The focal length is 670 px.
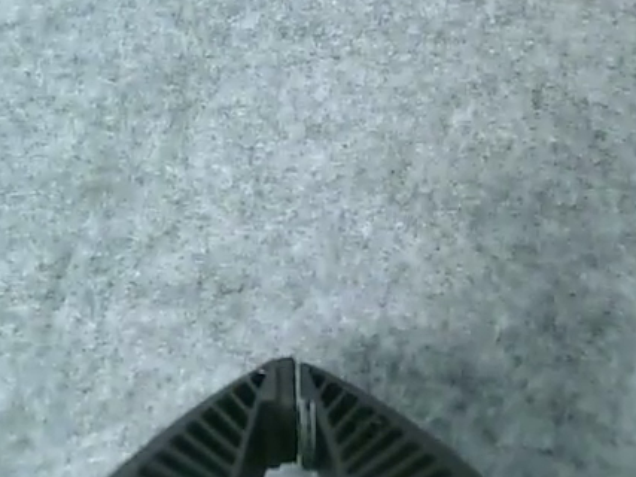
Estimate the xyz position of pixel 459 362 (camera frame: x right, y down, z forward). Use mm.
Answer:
(34, 30, 160)

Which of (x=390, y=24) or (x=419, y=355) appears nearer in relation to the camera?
(x=419, y=355)

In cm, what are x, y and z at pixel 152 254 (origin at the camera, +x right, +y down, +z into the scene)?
(-4.2, 0.4, 17.1)

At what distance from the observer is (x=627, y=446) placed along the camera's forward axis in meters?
0.153

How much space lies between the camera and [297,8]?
7.85 inches

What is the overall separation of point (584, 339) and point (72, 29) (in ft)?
0.535

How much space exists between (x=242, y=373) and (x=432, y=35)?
0.110 metres

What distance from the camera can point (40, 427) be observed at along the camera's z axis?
0.155 metres

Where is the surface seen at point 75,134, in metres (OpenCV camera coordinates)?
(-0.065, -0.028, 0.184)

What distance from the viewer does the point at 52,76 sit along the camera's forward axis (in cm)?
19.1

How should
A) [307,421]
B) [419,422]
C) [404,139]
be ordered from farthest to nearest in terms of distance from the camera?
[404,139], [419,422], [307,421]

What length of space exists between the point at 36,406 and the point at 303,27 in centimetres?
12.3

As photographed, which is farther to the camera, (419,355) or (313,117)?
(313,117)

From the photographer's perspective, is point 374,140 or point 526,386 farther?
point 374,140

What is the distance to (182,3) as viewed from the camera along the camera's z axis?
0.200 m

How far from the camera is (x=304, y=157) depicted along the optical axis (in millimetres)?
181

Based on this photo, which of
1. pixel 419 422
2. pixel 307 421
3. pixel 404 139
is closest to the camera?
pixel 307 421

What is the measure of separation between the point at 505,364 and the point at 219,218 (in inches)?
3.17

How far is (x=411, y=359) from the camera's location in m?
0.160

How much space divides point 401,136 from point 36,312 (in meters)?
0.103

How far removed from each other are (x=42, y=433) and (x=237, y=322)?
0.050 metres

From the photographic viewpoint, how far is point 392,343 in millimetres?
162

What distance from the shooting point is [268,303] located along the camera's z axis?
0.545 ft
